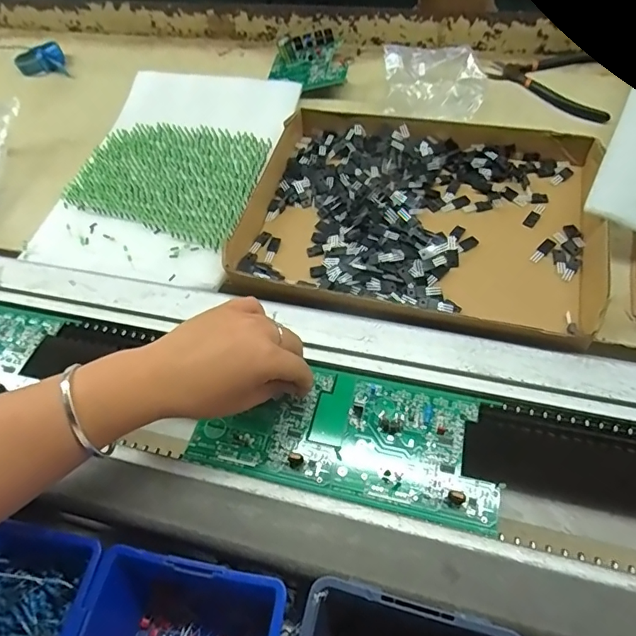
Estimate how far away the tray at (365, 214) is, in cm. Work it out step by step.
Edges: (230, 235), (608, 299)
True span ≈ 35.6 cm
Apparent span = √((608 − 230)² + (299 − 235)²) = 383 px
Focal length ≈ 480 px
Distance from the camera = focal length × true span ÷ apparent span = 480 × 35.6 ÷ 383 = 44.6 cm
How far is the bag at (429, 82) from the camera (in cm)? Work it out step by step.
Edges: (386, 80), (486, 80)
True span ≈ 10.9 cm
Apparent span = 486 − 386 = 100 px
Distance from the camera = focal length × true span ÷ apparent span = 480 × 10.9 ÷ 100 = 52.3 cm
